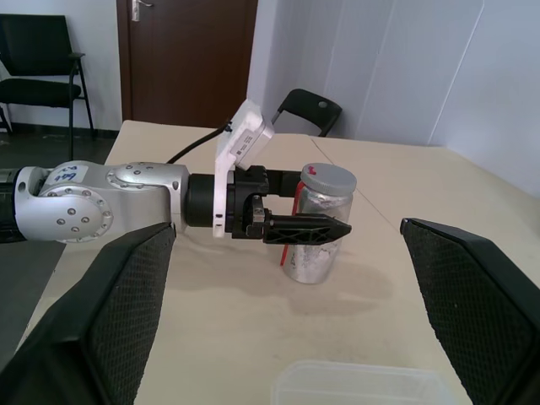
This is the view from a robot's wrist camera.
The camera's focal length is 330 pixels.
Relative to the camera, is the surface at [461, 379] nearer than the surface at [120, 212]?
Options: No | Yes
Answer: Yes
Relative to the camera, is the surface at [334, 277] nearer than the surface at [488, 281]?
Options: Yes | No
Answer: No
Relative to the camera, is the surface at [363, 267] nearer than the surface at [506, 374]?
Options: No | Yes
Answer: No
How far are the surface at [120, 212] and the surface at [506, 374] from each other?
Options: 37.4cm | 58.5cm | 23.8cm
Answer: 23.8cm
